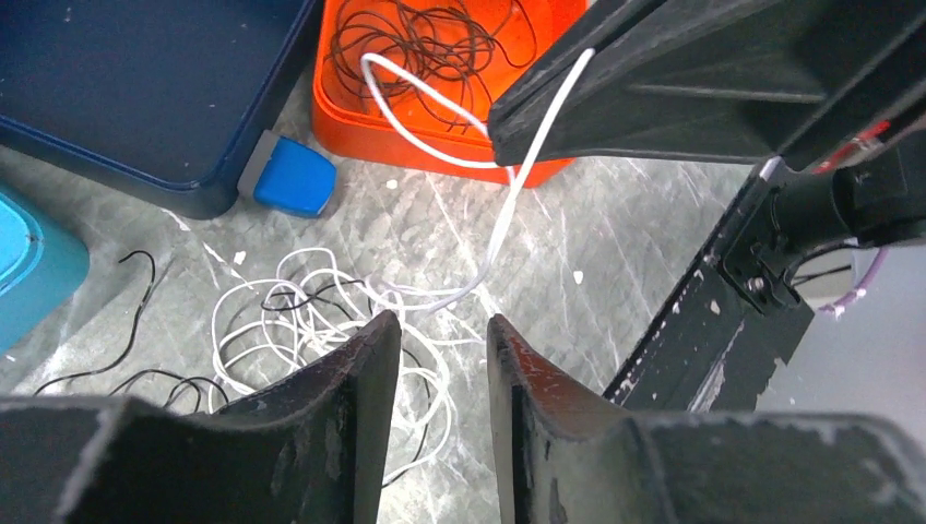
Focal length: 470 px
the on-screen vertical direction for getting the blue eraser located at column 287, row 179 to the navy tray located at column 145, row 82 is up
The position of the blue eraser located at column 287, row 179, relative to the orange tray located at column 355, row 133 in the camera's left/right, up/down and forward/back directions, is 4.2cm left, 2.8cm down and 0.0cm forward.
Carrying the orange tray located at column 355, row 133 to the navy tray located at column 145, row 82 means a horizontal move to the left in the frame.
